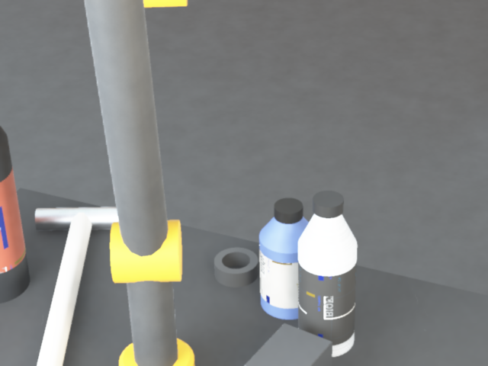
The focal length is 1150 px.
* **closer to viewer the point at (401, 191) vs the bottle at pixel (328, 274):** The bottle at pixel (328, 274).
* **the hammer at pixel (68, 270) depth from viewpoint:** 1.28 m.
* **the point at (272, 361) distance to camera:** 1.11 m.
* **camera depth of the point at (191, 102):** 3.06 m.
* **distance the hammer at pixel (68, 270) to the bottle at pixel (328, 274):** 0.32 m.
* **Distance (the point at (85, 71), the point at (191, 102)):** 0.36 m.
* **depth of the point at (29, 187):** 2.72 m.
